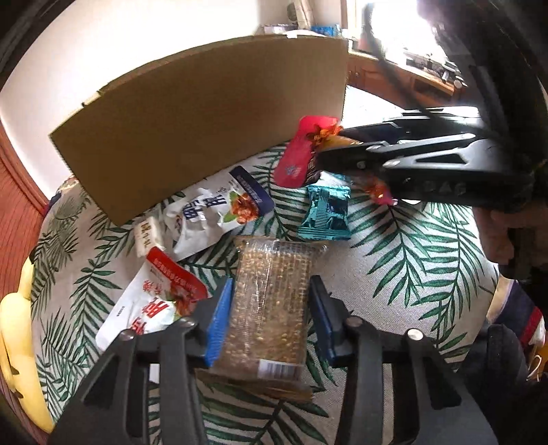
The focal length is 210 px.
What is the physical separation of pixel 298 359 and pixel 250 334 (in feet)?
0.088

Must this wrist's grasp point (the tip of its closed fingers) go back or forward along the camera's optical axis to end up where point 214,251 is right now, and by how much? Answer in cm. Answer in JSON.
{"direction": "forward", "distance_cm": 2.0}

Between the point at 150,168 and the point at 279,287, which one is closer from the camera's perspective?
the point at 279,287

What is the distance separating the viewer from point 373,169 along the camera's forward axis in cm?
11.1

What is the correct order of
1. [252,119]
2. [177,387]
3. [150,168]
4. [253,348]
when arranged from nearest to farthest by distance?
[177,387] < [253,348] < [150,168] < [252,119]

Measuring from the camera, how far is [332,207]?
145mm

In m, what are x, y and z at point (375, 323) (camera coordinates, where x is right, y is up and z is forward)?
(0.064, -0.060, 0.110)

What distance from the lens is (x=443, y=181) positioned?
0.212ft

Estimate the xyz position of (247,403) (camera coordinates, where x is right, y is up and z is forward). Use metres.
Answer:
(-0.014, -0.100, 0.088)

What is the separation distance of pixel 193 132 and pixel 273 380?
0.598 ft

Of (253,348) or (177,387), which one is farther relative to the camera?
(253,348)

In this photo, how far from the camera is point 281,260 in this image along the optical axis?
115 millimetres

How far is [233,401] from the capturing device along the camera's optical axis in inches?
3.49

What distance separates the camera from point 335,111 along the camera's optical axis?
0.226 meters

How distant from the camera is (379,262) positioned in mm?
134

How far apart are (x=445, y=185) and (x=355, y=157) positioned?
6.3 cm

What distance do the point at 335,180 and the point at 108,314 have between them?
0.230 metres

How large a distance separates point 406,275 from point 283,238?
95 mm

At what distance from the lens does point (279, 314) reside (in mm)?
99

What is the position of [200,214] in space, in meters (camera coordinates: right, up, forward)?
(-0.053, 0.010, 0.149)

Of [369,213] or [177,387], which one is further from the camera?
[369,213]

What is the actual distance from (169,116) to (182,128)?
16 millimetres

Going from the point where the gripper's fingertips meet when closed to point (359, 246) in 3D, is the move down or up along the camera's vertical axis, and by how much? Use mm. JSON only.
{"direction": "up", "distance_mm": 20}

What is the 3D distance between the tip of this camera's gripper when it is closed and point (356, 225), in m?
0.078

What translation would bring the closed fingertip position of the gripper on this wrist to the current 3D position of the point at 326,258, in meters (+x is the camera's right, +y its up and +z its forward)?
(0.037, 0.013, 0.009)

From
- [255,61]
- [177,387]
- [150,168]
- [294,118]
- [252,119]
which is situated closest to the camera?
[177,387]

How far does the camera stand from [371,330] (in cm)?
6.7
